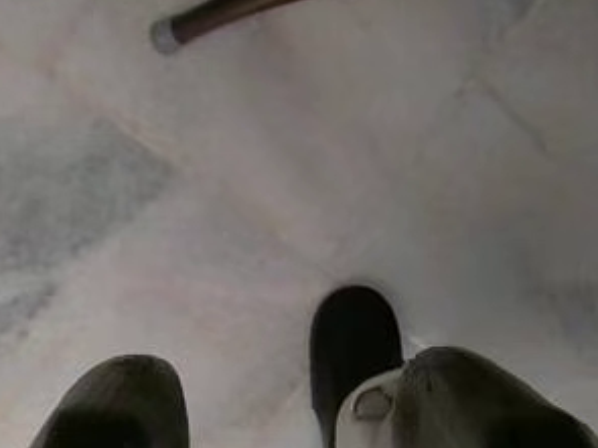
The range from the camera to pixel column 23, row 65 is 68 centimetres.
The range from the camera to pixel column 556, row 345 is 67 centimetres.
The range from the camera to pixel column 157, row 256 is 66 centimetres.
